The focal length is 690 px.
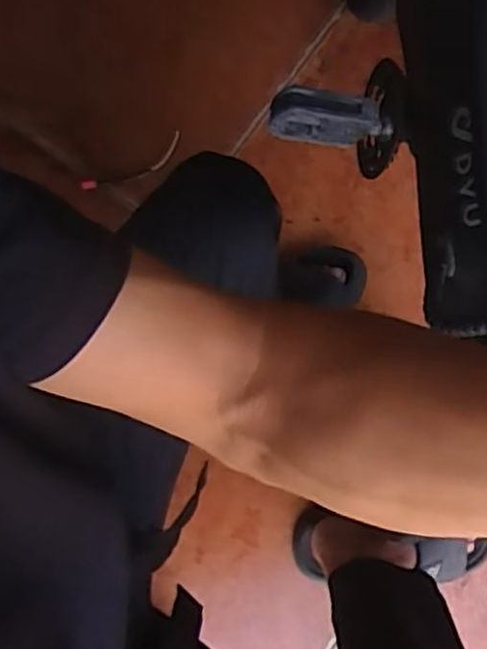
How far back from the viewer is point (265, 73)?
3.242 feet

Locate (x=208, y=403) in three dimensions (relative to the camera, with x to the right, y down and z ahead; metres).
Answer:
(-0.015, 0.033, 0.312)

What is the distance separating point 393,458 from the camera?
0.27m

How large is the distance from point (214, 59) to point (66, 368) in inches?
32.67

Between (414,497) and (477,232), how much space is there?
0.33 m

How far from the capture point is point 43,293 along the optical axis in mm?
267

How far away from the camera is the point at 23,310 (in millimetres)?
268

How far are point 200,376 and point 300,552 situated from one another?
66.7cm

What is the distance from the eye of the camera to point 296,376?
0.29m

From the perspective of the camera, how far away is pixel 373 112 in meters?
0.58

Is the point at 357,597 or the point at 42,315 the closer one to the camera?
the point at 42,315

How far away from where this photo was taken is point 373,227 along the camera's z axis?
0.97m

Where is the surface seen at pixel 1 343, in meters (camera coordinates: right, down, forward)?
(-0.092, 0.006, 0.274)

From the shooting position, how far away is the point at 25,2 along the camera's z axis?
1.01 m

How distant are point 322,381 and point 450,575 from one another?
0.71 meters

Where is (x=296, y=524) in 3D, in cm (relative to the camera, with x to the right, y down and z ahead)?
(7.1, 25.8, 93.8)

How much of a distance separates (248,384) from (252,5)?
2.774 ft

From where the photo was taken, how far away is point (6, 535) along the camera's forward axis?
326 mm

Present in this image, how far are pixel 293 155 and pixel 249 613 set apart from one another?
617mm
